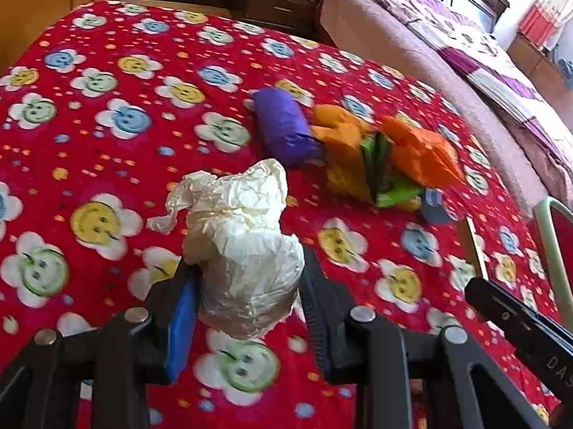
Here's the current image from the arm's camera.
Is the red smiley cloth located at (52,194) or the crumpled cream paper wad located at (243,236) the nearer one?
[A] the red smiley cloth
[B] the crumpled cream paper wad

B

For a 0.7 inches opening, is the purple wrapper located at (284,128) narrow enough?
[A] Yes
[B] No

B

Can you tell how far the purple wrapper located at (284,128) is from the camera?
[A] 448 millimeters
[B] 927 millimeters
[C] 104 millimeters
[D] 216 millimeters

D

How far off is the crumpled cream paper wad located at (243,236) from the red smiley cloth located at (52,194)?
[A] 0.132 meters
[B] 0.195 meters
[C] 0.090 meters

A

